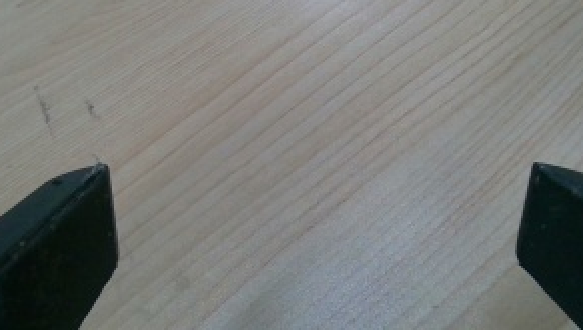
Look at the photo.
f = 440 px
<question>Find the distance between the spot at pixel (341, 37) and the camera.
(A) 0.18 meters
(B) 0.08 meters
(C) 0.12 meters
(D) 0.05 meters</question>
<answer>(A) 0.18 meters</answer>
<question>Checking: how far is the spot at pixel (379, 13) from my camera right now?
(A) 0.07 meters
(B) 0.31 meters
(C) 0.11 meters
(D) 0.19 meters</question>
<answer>(D) 0.19 meters</answer>
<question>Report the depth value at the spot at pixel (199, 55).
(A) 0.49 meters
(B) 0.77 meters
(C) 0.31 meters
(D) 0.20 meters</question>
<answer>(D) 0.20 meters</answer>
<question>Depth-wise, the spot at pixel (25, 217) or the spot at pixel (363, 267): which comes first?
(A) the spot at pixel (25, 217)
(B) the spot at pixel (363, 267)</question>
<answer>(A) the spot at pixel (25, 217)</answer>
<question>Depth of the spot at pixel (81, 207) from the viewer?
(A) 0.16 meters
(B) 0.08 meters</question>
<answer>(B) 0.08 meters</answer>
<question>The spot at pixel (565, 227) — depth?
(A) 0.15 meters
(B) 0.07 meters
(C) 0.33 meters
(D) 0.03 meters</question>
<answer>(B) 0.07 meters</answer>
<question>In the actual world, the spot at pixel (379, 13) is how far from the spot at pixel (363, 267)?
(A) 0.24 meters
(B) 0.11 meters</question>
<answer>(B) 0.11 meters</answer>
